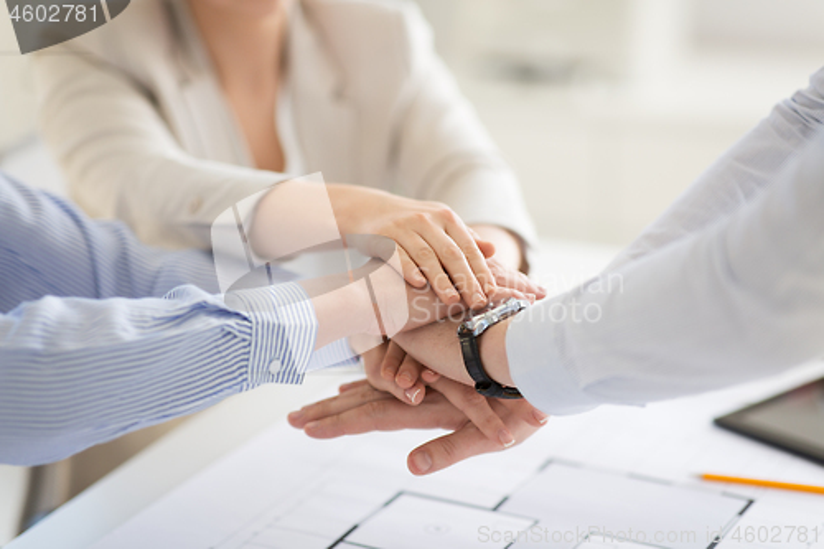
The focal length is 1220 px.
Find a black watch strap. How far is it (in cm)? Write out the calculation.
Position in the image: (480, 373)
Edges: (458, 332), (503, 398)
Apparent span = √((503 − 458)² + (398 − 332)²) = 80 px
Physical span ≈ 5.7 cm
Distance = focal length × physical span ÷ apparent span = 1220 × 5.7 ÷ 80 = 86.9 cm
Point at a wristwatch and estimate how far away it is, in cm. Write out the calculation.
Position in the image: (475, 355)
Edges: (485, 396), (488, 309)
Apparent span = √((488 − 485)² + (396 − 309)²) = 87 px
Physical span ≈ 6.3 cm
Distance = focal length × physical span ÷ apparent span = 1220 × 6.3 ÷ 87 = 88.3 cm
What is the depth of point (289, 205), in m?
1.017
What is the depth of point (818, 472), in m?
0.902
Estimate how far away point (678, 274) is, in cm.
75.8
